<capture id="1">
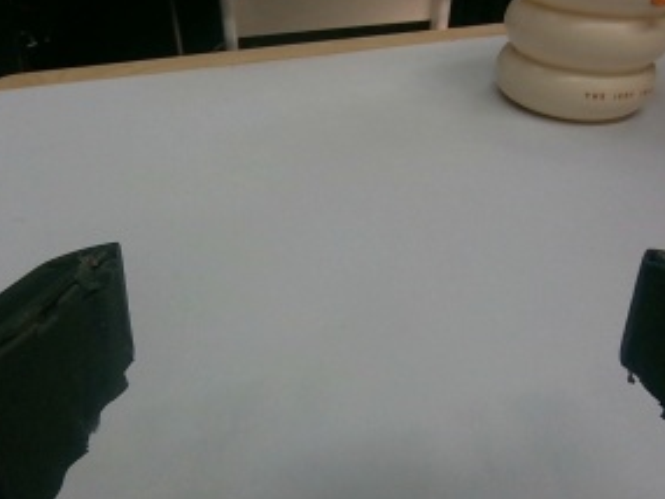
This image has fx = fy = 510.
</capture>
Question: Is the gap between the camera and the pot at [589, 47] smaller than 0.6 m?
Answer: yep

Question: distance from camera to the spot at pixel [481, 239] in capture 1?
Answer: around 0.233 m

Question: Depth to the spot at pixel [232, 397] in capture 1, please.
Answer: around 0.169 m

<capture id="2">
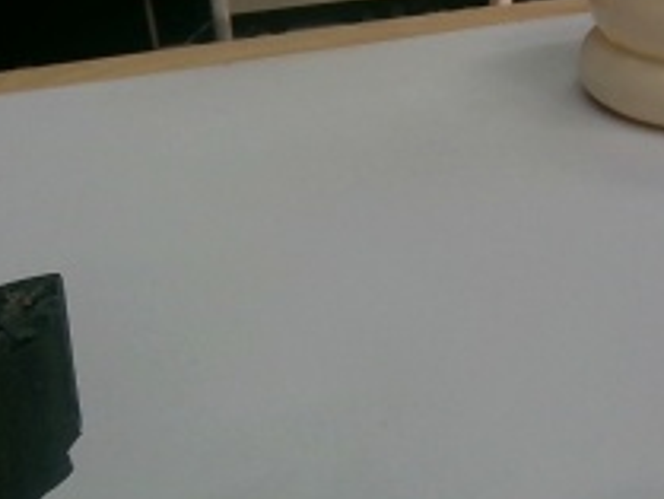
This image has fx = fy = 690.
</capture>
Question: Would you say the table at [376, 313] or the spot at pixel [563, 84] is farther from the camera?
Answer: the spot at pixel [563, 84]

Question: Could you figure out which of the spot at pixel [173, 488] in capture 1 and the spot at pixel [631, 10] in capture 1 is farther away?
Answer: the spot at pixel [631, 10] in capture 1

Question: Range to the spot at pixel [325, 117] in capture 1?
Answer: around 0.332 m

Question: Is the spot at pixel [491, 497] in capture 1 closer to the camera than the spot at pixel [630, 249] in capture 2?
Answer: yep

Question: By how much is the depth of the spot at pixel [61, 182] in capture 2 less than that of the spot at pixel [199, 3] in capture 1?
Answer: 1.244 m

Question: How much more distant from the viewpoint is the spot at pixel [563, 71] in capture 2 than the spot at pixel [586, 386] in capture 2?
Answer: around 0.192 m

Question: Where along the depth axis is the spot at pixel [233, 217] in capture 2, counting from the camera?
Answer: around 0.284 m

